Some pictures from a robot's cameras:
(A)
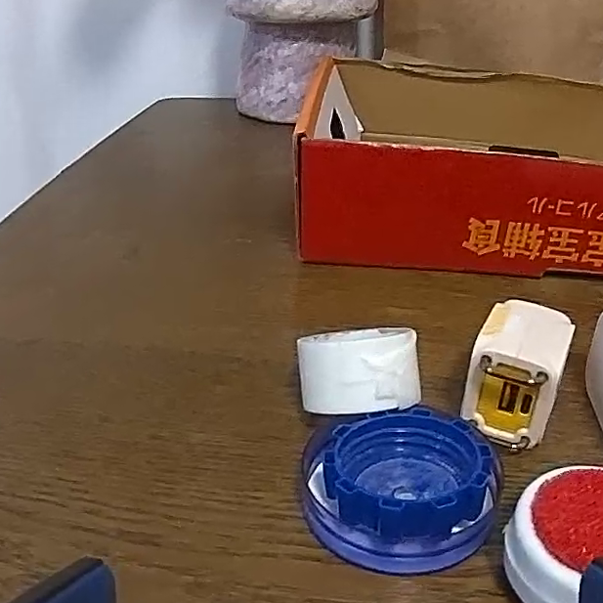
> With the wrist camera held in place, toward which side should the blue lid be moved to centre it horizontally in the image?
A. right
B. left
B. left
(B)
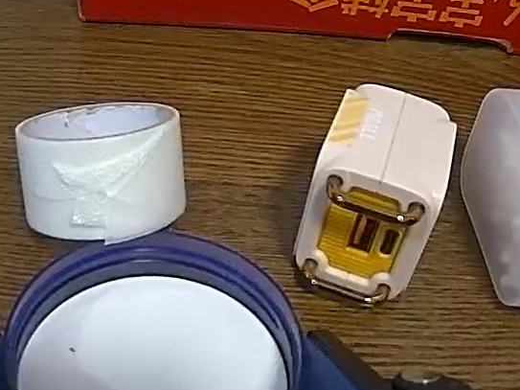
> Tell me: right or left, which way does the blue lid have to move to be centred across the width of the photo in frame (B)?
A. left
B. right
B. right
